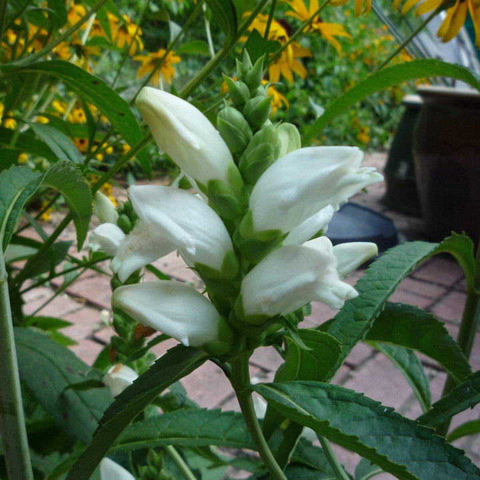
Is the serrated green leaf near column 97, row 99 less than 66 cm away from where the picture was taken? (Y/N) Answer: Y
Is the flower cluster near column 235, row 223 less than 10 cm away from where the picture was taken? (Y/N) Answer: N
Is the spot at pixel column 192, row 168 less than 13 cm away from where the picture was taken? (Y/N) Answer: N
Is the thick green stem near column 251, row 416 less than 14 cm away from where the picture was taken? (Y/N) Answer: N
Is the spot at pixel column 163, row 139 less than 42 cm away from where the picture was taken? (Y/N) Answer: Y
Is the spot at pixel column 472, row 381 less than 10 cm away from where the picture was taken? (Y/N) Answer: N
